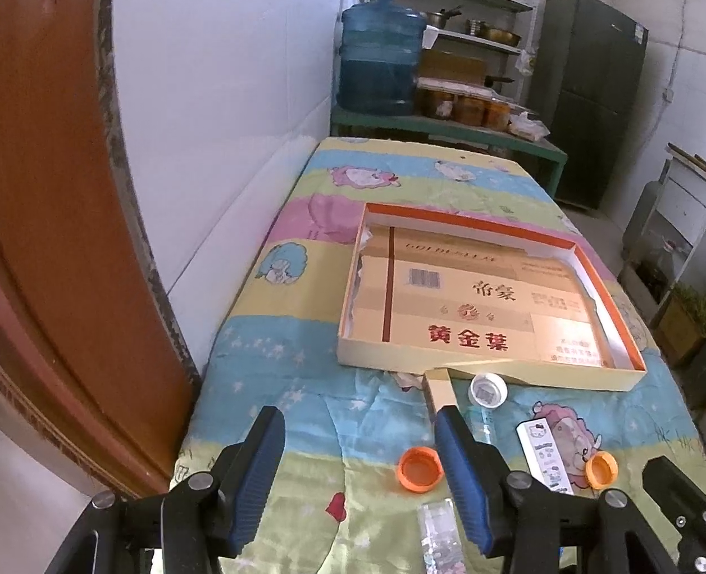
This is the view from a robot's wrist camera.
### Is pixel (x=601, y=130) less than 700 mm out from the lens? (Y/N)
N

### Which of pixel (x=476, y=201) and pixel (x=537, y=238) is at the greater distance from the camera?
pixel (x=476, y=201)

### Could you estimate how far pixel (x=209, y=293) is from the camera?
275 mm

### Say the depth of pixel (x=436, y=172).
635 mm

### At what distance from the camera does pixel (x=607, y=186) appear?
1878 mm

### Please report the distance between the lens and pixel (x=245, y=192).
341 mm

